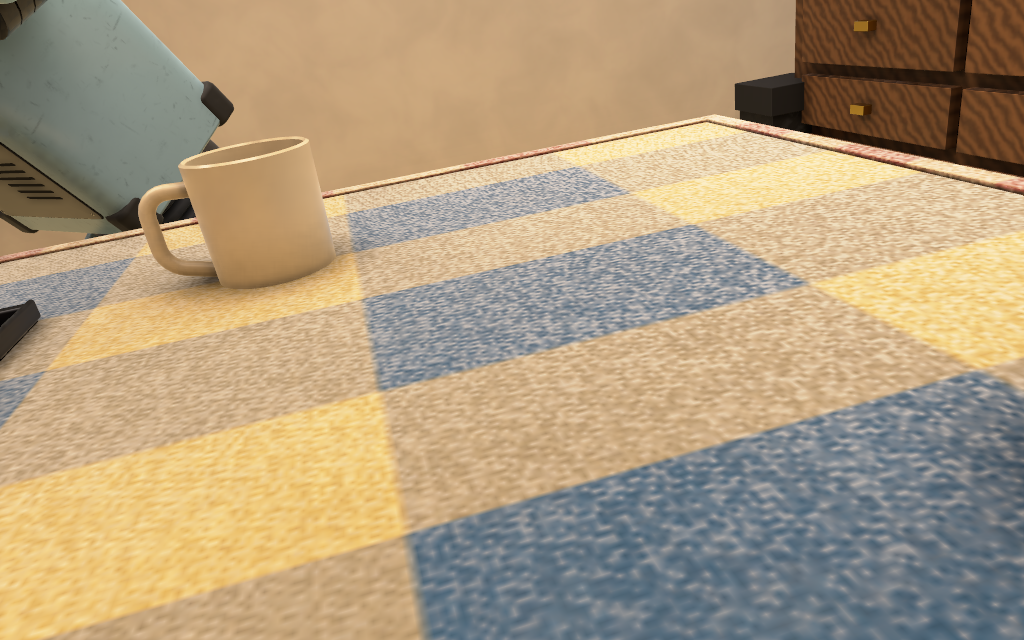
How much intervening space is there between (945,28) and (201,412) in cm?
176.2

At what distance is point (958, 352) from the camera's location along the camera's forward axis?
280 mm

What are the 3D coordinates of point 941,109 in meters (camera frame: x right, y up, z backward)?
(0.966, 0.473, -1.604)

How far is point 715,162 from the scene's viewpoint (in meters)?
0.61

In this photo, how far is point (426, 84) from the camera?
3838 mm

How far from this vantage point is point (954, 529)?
19.8 centimetres

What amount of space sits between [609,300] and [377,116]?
12.160ft

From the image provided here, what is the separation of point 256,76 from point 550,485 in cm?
384.4

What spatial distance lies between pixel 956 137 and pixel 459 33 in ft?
9.03

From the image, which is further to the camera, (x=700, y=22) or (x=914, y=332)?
(x=700, y=22)

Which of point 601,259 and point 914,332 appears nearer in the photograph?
point 914,332

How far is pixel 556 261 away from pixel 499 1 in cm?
372.3

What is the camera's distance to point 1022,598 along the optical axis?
0.17m

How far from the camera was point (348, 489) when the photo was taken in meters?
0.26

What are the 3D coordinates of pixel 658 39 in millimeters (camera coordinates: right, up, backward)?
(834, 1598, -4064)

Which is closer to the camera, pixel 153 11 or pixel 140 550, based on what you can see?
pixel 140 550

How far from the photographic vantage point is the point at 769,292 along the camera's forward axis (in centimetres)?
35.6

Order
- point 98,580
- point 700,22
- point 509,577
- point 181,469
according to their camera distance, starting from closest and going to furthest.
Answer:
point 509,577 → point 98,580 → point 181,469 → point 700,22

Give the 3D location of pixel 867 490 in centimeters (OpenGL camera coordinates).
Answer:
(10.8, -5.2, -21.7)

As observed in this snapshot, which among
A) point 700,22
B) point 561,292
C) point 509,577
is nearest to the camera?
point 509,577

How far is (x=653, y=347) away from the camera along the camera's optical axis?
0.32m

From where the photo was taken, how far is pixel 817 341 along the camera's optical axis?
0.30m

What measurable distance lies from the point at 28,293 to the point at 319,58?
3437mm
